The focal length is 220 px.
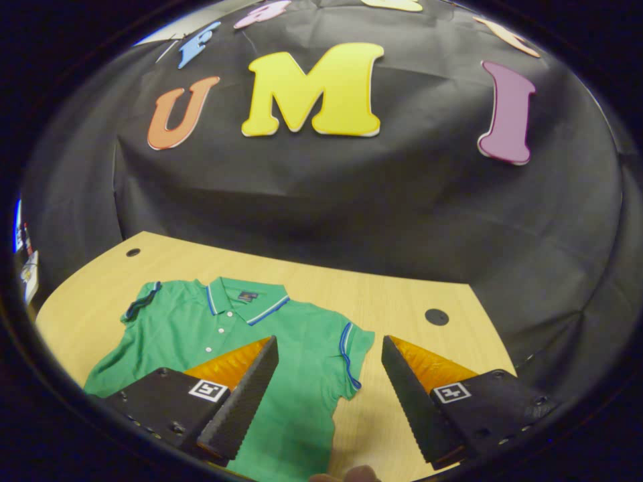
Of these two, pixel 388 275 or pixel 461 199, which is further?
pixel 388 275

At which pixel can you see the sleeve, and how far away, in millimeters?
[351, 354], 278 millimeters

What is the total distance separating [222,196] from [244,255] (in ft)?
0.653

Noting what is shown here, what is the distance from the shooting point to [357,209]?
0.478 m

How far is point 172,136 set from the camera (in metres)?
0.486

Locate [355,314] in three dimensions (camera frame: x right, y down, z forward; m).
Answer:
(0.063, 0.155, 0.375)

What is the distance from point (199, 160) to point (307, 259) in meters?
0.460

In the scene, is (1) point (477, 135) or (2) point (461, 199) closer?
(1) point (477, 135)

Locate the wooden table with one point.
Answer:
(411, 295)

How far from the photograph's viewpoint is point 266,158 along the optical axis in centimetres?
47.0

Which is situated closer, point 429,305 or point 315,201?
point 429,305

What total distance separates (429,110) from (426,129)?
5.3cm

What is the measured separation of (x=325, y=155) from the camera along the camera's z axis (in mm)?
435

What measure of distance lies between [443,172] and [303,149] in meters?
0.313

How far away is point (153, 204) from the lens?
2.091ft

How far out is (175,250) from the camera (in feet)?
1.776

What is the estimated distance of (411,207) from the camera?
44.4 cm

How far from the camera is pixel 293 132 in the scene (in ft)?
1.399

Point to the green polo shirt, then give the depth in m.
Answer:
(284, 348), 0.280 m

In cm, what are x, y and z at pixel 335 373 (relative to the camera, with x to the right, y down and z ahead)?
(1.7, 20.8, 24.4)
